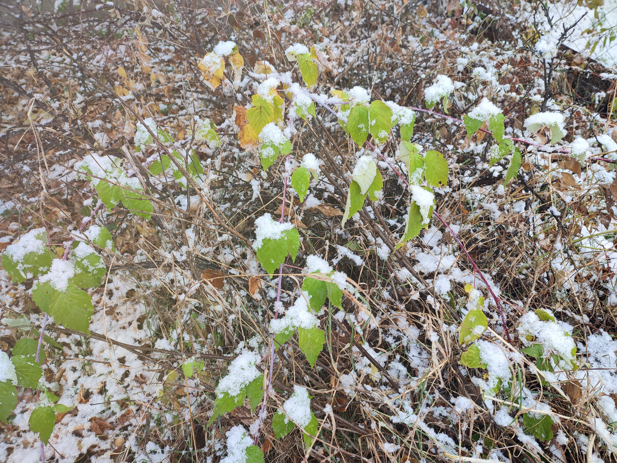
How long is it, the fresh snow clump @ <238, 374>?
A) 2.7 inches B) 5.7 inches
A
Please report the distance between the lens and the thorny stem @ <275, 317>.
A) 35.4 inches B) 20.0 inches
B
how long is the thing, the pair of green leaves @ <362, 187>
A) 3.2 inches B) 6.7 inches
A
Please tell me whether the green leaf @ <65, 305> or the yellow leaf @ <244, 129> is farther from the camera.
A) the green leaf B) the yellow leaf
B
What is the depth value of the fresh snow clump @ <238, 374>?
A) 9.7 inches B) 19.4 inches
B
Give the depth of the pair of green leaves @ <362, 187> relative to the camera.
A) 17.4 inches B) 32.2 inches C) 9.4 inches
A
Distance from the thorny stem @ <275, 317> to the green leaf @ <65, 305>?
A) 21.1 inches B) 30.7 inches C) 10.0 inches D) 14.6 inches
C
